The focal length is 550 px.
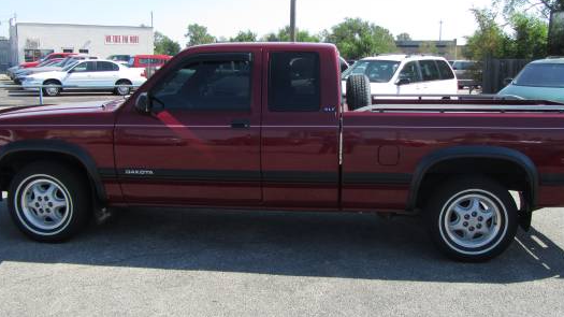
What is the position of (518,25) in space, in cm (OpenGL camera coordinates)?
(1065, 600, -2467)

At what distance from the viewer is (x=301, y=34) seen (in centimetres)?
4471

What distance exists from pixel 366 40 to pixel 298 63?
139 ft

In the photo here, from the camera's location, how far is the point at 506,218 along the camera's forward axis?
4684 millimetres

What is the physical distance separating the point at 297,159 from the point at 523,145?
1877 mm

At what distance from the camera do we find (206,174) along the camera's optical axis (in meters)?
4.83

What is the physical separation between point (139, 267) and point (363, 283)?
188 cm

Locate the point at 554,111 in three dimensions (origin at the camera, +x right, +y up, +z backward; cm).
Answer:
(237, 41, -476)

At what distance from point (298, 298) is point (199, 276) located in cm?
87

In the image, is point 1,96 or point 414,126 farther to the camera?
point 1,96

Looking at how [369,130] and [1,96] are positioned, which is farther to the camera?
[1,96]

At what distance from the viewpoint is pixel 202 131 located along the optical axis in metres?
4.77

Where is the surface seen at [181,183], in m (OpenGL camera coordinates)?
(-0.90, -0.22, -4.88)

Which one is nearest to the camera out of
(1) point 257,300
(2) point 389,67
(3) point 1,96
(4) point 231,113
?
(1) point 257,300

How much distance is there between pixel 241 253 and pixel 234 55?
5.84ft

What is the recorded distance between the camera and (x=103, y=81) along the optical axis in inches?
889

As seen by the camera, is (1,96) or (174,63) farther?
(1,96)

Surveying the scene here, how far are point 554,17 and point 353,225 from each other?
21.6 meters

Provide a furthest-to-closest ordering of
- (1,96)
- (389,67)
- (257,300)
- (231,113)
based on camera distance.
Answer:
(1,96)
(389,67)
(231,113)
(257,300)

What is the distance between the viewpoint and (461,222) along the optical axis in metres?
4.78

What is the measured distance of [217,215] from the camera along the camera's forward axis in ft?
20.3

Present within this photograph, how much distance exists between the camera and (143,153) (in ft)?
16.0

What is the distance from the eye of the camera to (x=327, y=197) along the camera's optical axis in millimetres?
4810
